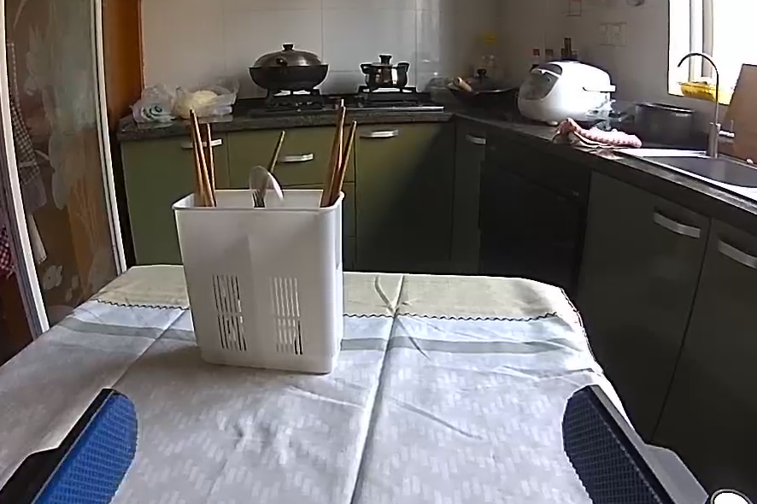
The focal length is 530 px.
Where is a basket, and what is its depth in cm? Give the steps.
Pixel: (264, 272)
Opposite edges: (186, 282), (342, 280)
Size in pixels = sqrt((342 - 186)**2 + (282 - 280)**2) = 156 px
Actual size ~ 14.0 cm
Distance = focal length * actual size / size in pixels = 530 * 14.0 / 156 = 47.6 cm
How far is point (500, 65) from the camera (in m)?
2.35
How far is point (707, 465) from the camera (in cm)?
76.8
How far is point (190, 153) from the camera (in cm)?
182.3
